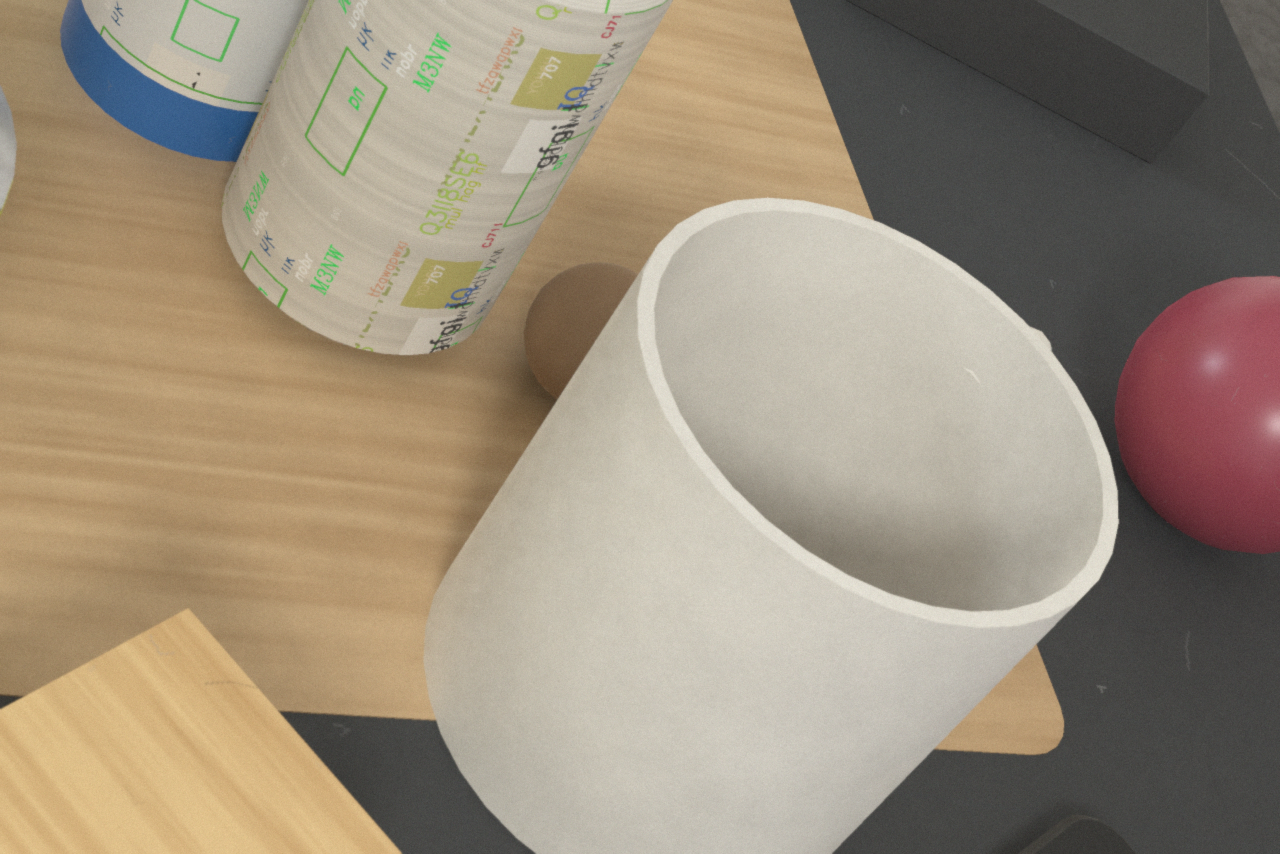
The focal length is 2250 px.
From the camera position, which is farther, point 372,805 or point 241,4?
point 241,4

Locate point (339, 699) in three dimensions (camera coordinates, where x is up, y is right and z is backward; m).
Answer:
(-0.049, -0.054, -0.400)

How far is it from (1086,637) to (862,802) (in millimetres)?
130

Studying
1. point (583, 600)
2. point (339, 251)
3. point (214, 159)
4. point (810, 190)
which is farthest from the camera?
point (810, 190)

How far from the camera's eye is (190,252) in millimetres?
455

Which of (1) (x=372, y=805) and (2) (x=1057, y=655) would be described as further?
(2) (x=1057, y=655)

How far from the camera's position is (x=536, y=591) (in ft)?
1.237

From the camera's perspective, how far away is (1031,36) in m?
0.629

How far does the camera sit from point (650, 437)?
1.142 feet

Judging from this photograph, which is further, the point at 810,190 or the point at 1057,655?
the point at 810,190

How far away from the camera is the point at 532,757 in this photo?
387mm

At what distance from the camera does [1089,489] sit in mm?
386

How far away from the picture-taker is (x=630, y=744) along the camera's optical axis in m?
0.373

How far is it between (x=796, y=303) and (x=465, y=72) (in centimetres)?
7.3

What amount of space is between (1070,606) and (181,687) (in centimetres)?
14.0

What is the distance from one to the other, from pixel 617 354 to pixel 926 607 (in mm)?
64

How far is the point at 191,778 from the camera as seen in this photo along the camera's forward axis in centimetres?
31.0

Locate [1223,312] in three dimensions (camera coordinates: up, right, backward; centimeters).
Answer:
(2.6, 13.3, -51.1)

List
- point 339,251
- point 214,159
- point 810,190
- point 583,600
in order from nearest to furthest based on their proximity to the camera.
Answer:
point 583,600 < point 339,251 < point 214,159 < point 810,190

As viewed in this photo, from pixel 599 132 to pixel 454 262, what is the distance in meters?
0.116

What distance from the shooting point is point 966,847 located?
44.5cm

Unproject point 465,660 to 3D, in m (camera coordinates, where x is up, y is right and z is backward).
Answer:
(-0.041, -0.031, -0.398)

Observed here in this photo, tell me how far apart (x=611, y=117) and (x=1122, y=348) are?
147 mm
